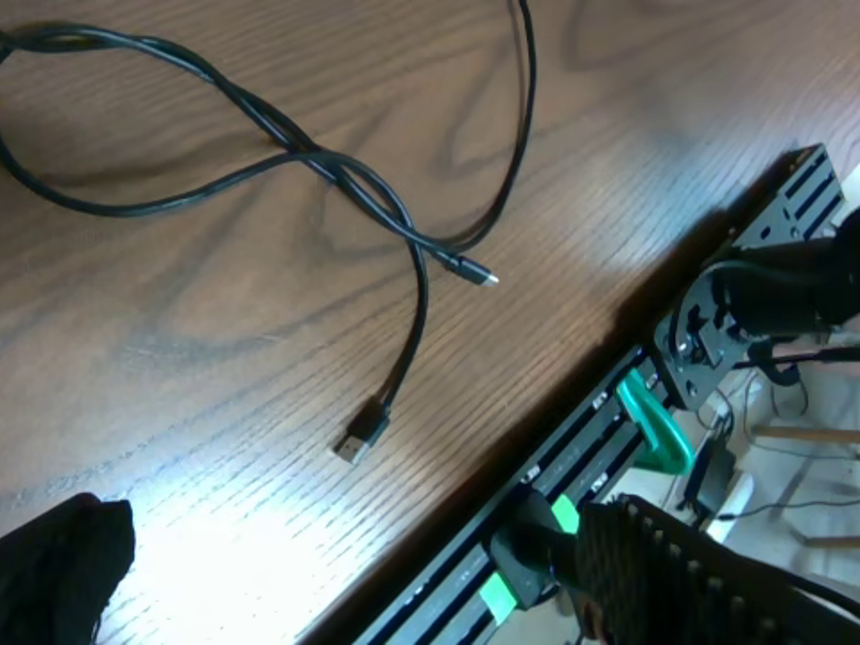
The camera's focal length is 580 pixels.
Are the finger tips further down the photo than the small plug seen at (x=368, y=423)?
yes

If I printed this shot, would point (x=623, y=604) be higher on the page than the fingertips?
no

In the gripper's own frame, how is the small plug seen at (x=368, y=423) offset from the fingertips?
right 5 mm, down 109 mm, forward 179 mm

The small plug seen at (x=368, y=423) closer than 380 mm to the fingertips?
yes

